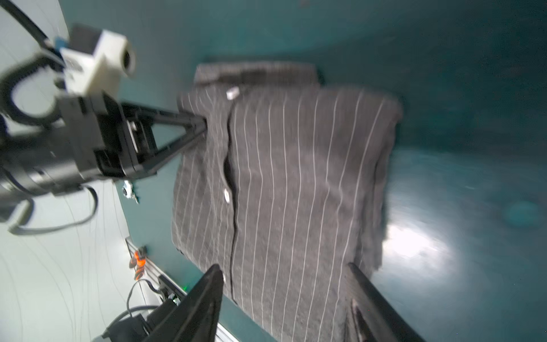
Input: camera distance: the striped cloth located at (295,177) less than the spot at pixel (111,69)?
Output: yes
